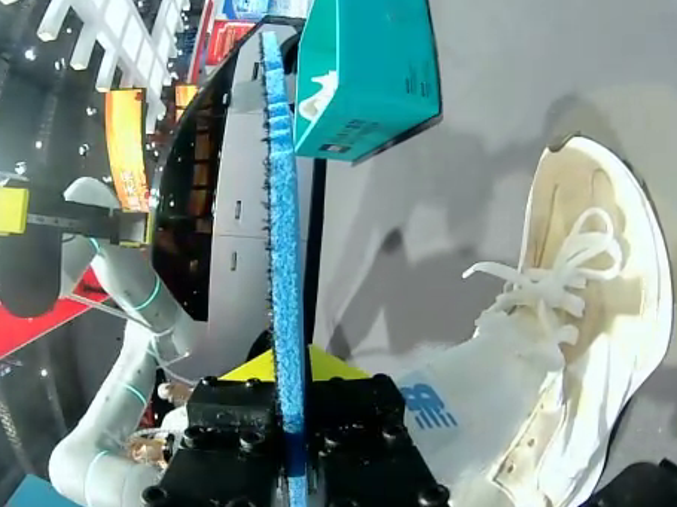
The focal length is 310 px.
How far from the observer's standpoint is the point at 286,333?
0.07m

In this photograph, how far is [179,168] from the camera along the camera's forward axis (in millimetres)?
2330

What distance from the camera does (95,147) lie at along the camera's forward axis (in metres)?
5.08

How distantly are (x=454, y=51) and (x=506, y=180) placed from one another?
18.5 centimetres

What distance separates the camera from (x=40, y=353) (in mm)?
4050

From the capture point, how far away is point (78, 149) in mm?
4651

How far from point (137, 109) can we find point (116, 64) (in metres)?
1.52

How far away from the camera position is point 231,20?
5409 mm

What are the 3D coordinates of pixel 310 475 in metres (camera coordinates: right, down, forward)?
(-0.006, 0.064, 0.075)

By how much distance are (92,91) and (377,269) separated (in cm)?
749.9

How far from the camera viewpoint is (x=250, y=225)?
96.39 inches

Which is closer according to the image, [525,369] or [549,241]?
[525,369]

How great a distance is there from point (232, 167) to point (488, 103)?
2.41 metres

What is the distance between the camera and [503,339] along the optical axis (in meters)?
0.13

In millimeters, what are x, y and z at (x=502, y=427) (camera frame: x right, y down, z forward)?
(71, 73, 105)

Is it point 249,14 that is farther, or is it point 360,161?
point 249,14

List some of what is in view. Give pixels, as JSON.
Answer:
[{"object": "insole", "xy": [284, 265]}]
